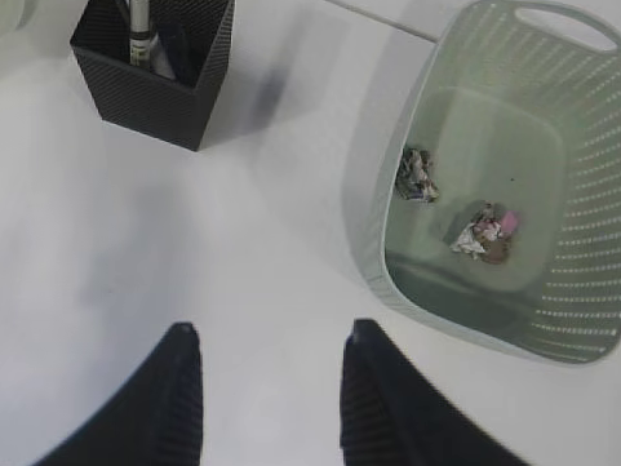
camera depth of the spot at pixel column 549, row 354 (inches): 16
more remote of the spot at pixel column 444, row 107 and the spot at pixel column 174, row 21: spot at pixel column 444, row 107
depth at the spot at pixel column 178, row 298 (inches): 17
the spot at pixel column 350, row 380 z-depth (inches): 4
